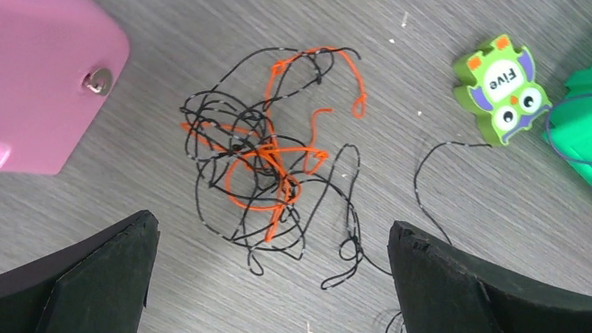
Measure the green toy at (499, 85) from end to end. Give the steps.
Actual size ≈ 6.9 cm
Edge pixels: (476, 51), (529, 128)
Apparent size = √((529 − 476)² + (128 − 51)²) = 93 px
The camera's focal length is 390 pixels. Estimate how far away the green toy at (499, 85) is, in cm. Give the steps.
Distance from the camera = focal length × actual size ÷ apparent size = 390 × 6.9 ÷ 93 = 28.9 cm
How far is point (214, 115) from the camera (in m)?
0.267
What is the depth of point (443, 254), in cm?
10.2
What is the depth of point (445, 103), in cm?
28.9
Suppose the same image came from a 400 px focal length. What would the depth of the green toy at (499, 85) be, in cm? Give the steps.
Distance from the camera = focal length × actual size ÷ apparent size = 400 × 6.9 ÷ 93 = 29.7 cm
